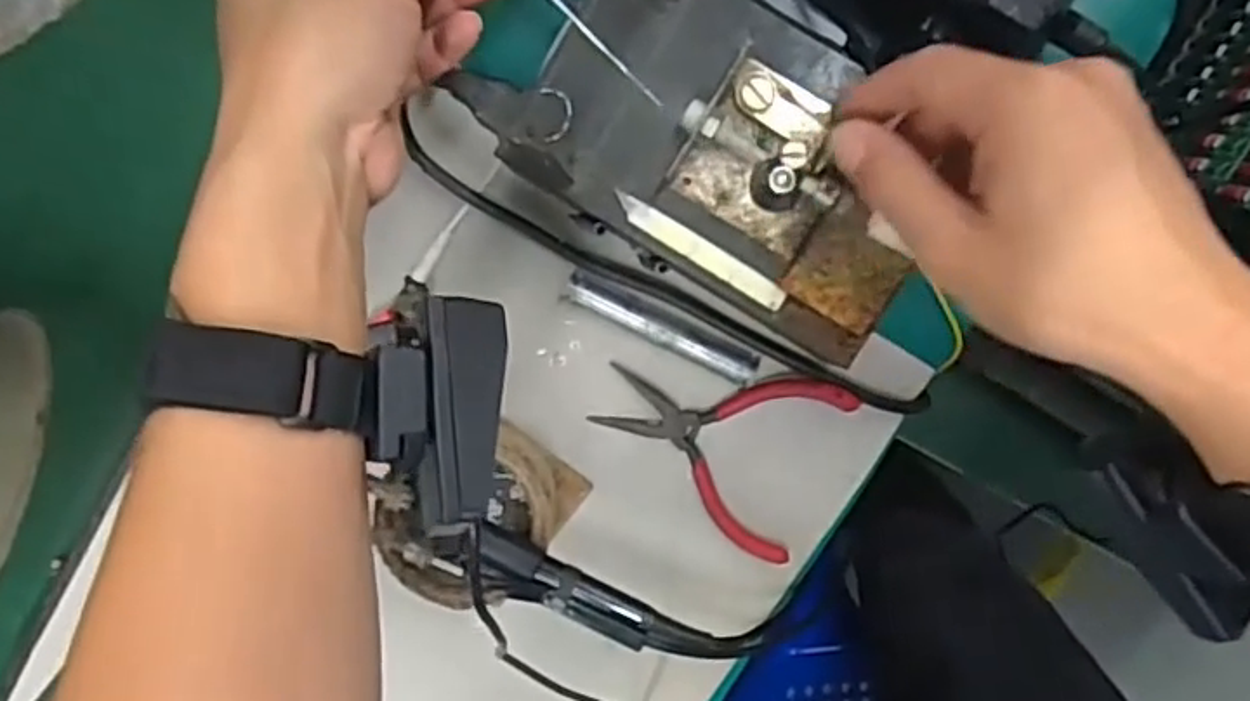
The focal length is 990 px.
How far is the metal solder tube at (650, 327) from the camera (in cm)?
48.5
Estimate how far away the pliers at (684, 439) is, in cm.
49.3
